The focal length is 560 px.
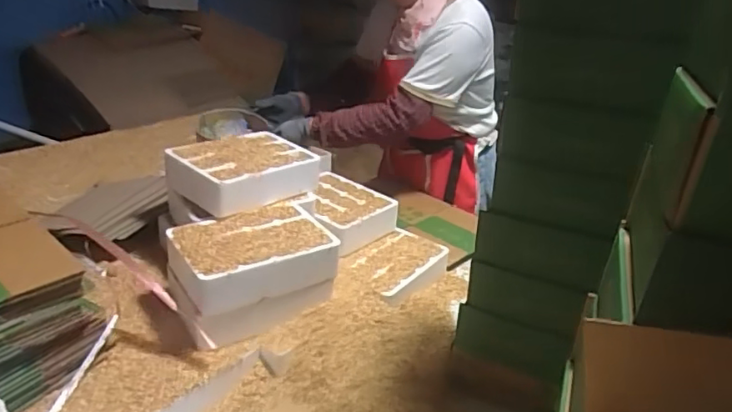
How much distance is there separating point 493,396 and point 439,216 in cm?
69.9

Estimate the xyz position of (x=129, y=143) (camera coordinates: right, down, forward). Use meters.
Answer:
(-0.680, -0.186, 1.719)

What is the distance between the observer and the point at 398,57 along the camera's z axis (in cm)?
152.4

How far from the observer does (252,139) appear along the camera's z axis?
1.225 m

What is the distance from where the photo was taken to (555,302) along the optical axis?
81.0 centimetres

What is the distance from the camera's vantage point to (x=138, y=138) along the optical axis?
1734 millimetres

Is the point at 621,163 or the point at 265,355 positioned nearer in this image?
the point at 621,163

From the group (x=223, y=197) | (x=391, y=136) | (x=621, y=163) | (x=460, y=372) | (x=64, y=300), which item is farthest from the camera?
(x=391, y=136)

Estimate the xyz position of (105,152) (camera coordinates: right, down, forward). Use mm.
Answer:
(-720, -153, 1659)

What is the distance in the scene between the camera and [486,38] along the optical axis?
56.10 inches

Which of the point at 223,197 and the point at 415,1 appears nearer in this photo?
the point at 223,197

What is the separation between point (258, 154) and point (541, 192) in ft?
1.982

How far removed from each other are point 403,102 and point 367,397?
0.761 meters

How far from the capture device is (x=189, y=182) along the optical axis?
109.7 cm

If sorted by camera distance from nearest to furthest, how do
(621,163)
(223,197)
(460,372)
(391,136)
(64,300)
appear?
(621,163)
(64,300)
(460,372)
(223,197)
(391,136)

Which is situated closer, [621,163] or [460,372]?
[621,163]

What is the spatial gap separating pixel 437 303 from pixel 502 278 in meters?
0.368

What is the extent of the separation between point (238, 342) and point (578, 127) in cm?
64.5

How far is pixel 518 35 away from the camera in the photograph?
0.696 metres

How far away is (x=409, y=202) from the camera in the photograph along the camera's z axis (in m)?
1.614

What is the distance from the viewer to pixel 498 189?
81.6 cm

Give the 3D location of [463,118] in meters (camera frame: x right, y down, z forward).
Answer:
(0.279, -0.249, 1.576)

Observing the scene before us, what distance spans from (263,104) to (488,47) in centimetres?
65.9
